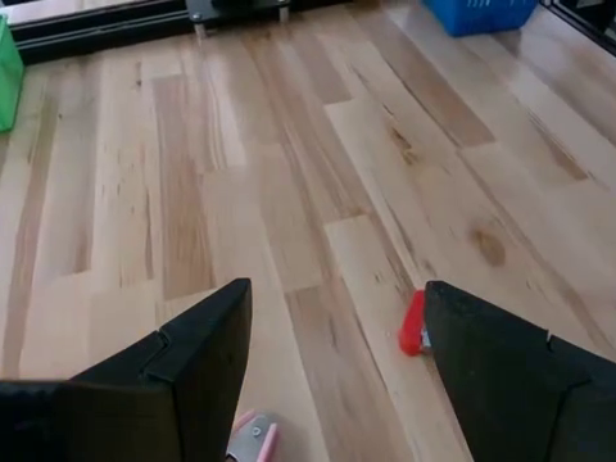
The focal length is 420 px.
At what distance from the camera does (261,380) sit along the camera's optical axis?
0.254m

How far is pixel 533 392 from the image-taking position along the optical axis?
0.065 m

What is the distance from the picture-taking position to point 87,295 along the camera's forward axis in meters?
0.297

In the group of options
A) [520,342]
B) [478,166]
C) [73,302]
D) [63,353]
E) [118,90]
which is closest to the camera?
[520,342]

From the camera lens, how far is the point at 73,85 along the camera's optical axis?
1.527ft

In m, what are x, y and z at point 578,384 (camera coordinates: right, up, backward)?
(0.038, -0.022, -0.059)

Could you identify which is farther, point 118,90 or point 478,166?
point 118,90

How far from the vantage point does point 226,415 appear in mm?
84

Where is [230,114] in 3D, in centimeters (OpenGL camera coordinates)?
(-7.8, 11.6, -41.7)

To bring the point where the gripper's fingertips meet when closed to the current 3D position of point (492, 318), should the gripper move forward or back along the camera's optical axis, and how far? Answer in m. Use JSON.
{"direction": "back", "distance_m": 0.028}

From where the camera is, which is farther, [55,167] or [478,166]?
[55,167]

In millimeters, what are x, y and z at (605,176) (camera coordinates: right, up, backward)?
(243, 45, -341)

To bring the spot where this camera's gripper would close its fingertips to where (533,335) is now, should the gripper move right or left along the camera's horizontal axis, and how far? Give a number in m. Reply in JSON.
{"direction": "right", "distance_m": 0.032}

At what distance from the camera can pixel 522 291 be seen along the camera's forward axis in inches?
11.08

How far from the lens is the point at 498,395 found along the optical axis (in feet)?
0.244

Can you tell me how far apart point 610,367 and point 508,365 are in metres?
0.014

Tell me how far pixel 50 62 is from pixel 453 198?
494 millimetres

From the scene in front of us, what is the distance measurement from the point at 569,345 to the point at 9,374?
31.4cm

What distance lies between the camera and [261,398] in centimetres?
24.7

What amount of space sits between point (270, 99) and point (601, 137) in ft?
1.018

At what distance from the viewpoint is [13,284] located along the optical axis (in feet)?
1.001

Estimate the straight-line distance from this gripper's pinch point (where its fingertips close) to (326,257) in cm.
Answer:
19.8

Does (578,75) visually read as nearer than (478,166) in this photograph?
No

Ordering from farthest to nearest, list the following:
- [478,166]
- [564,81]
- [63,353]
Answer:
[564,81] → [478,166] → [63,353]

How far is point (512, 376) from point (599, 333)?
0.807 ft

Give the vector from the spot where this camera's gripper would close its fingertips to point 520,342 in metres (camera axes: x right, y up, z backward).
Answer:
(0.028, 0.001, 0.037)

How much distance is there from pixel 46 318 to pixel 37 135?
0.221 metres
